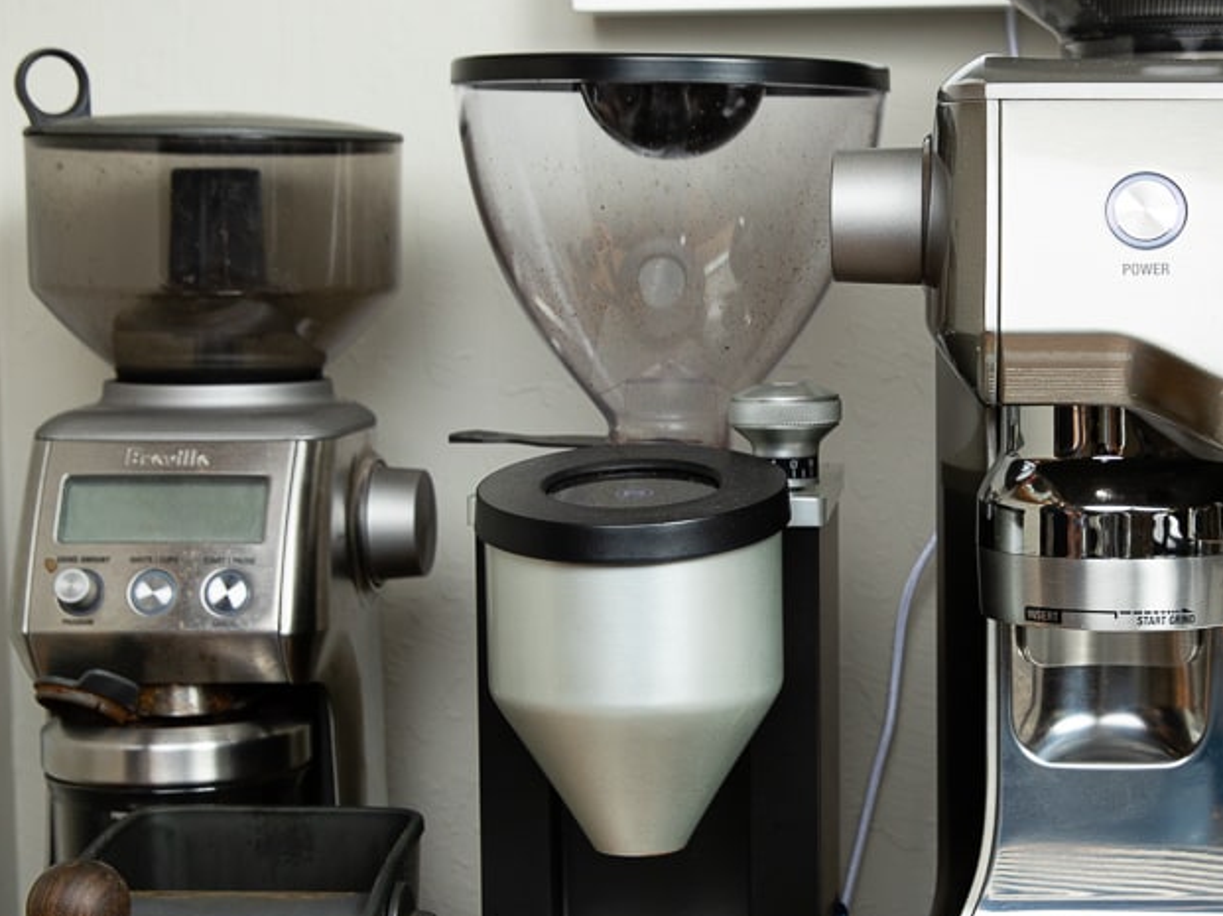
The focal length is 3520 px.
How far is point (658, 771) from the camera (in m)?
1.181
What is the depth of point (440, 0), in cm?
145.7
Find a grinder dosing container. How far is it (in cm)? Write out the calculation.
Location: (633, 627)
Edges: (633, 448), (633, 853)
Span in pixels = 853 − 448 = 405 px
Real span ≈ 13.4 cm
Distance from the camera = focal length × real span / span in pixels = 3520 × 13.4 / 405 = 116.5 cm
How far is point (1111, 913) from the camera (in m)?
1.253
